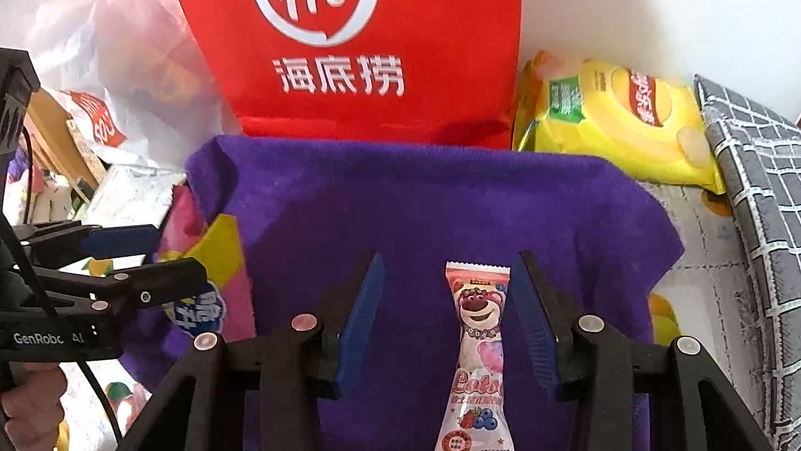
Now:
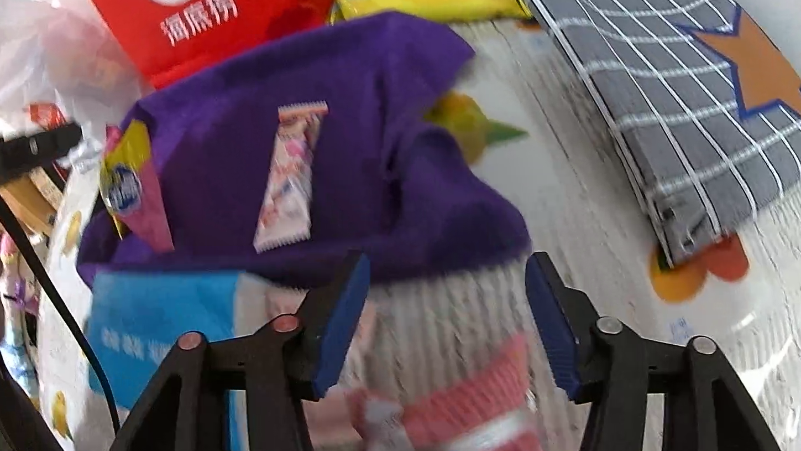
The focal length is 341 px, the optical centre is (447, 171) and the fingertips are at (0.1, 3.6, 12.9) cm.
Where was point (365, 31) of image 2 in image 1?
[567, 174]
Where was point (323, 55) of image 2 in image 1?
[504, 185]
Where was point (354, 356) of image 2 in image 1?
out of view
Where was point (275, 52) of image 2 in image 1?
[442, 161]
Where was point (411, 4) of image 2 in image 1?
[618, 152]
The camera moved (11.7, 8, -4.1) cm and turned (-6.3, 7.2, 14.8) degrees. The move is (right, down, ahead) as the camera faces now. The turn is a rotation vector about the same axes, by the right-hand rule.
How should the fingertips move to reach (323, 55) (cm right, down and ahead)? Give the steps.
Match in image 1: (504, 185)
Lens distortion: too large to triangulate
Depth by eye: about 27.5 cm
Right of the camera: about -11.0 cm
Down from the camera: about -10.2 cm
Offset = (right, down, depth) - fingertips = (-11.0, -10.2, 27.5) - (0.1, 3.6, 12.9) = (-11.1, -13.8, 14.6) cm
Between the fingers? no
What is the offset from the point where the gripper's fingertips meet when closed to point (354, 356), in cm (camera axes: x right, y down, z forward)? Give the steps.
Match in image 1: out of view, so can't triangulate
Depth by eye: about 14.0 cm
Right of the camera: about -4.4 cm
Down from the camera: about 8.7 cm
Offset = (right, down, depth) - fingertips = (-4.4, 8.7, 14.0) - (0.1, 3.6, 12.9) = (-4.5, 5.1, 1.1) cm
Between the fingers? no
